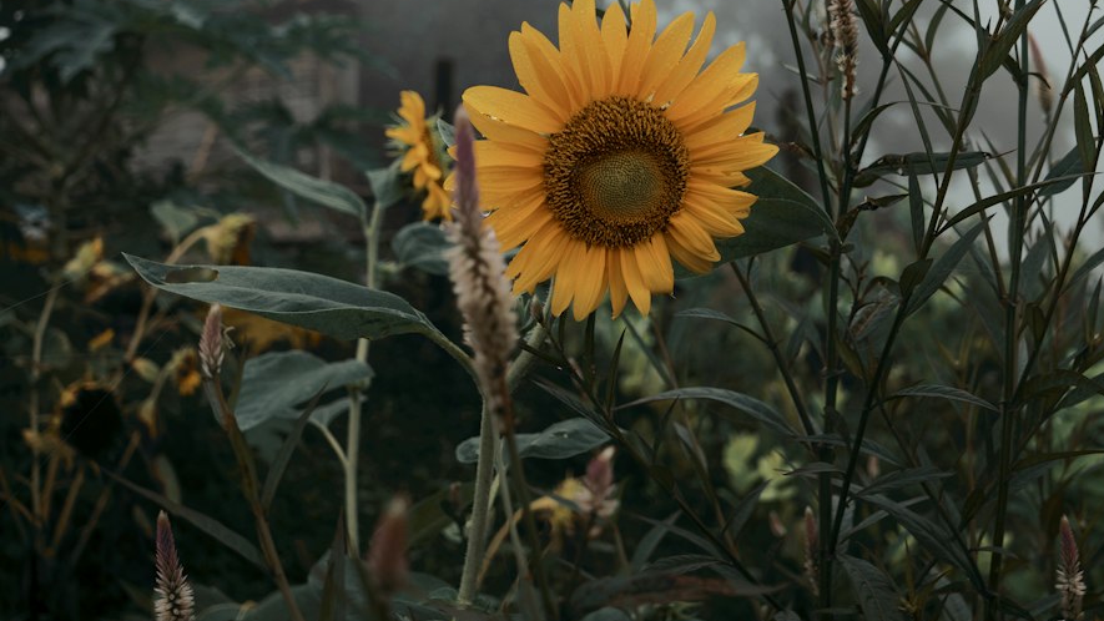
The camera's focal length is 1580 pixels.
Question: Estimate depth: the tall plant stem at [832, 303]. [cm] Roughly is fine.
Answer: 71 cm

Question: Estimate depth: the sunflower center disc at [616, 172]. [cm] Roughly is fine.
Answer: 75 cm

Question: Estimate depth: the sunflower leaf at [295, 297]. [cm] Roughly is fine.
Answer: 71 cm

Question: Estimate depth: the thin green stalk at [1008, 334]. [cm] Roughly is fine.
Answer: 75 cm

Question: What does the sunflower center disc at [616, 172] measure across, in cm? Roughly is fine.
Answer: 7 cm

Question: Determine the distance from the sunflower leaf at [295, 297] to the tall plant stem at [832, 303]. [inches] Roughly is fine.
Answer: 10 in

